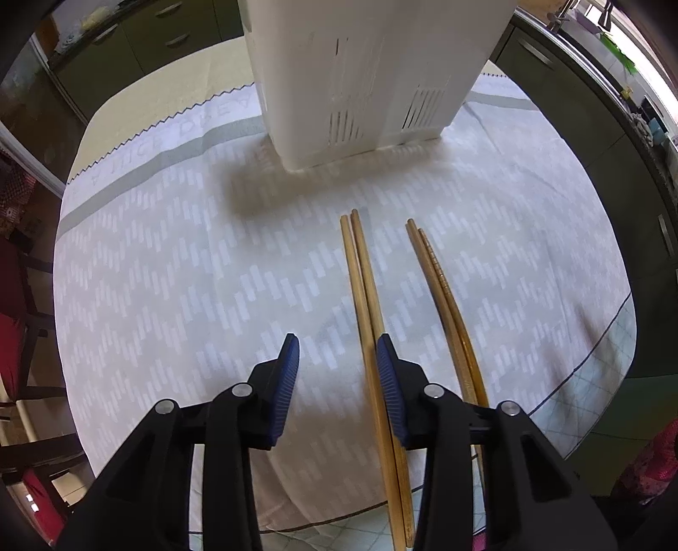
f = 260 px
1. Does the gap between the lens and the white slotted utensil holder @ column 369, row 85 exceed 4.4 centimeters? Return a boolean.
True
2. If I'm looking through this camera, how far away is pixel column 238, row 82?
18.9 centimeters
3. How far back from the lens is pixel column 191, row 437?
6.3 centimeters
4. Tell me the distance between the camera and pixel column 125, row 276.
13.9 centimeters
5. Please verify whether the lens is less than 10 centimeters from pixel column 409, row 335. Return a boolean.
False
6. Could you check which is nearer to the camera, pixel column 460, row 486 or pixel column 433, row 164?
Pixel column 460, row 486
7. distance from camera to pixel column 218, row 226?
15.1 centimeters
